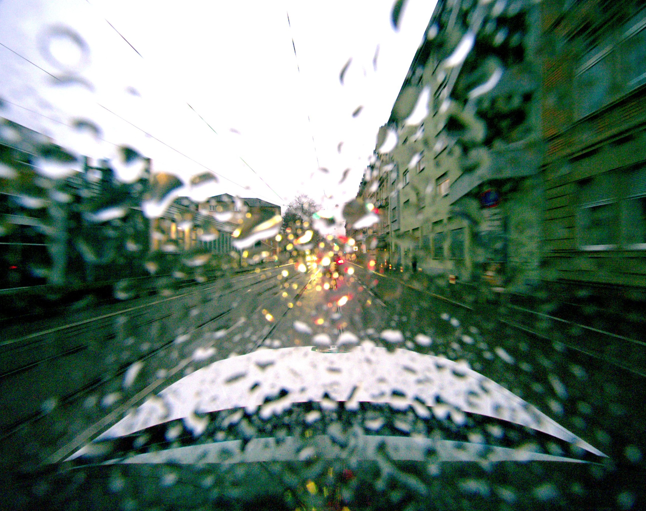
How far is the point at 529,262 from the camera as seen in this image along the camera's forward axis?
27.4 ft

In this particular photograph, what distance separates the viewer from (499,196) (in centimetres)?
736

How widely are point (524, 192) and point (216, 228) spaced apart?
27718 mm

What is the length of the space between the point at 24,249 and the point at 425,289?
18.0m

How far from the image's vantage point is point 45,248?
11254mm

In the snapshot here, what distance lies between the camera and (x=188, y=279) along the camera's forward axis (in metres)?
15.7

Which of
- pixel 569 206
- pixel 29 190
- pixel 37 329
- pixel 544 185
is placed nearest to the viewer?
pixel 37 329

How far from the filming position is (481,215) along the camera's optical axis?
24.3 feet

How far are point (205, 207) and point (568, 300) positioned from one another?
5948 cm

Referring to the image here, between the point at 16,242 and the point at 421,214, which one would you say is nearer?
the point at 16,242

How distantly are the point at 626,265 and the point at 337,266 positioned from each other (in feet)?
48.3

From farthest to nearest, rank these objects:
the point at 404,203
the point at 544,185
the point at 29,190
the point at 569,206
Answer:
1. the point at 404,203
2. the point at 29,190
3. the point at 544,185
4. the point at 569,206

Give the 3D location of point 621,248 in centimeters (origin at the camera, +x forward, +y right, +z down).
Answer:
(569, 692, -12)

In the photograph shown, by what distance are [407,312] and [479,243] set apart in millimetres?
3349

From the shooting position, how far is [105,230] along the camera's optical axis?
46.3ft

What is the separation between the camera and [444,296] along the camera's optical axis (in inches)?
337

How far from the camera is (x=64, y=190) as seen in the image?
39.3ft

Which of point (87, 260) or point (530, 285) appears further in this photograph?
point (87, 260)

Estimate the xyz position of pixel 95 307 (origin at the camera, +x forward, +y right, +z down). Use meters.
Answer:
(8.03, -7.70, 1.76)

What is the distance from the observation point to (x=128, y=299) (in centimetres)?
938

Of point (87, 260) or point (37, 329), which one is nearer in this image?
point (37, 329)

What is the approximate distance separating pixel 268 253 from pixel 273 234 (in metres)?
5.00

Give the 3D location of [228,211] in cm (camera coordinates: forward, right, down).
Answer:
(5520, -2270, -966)
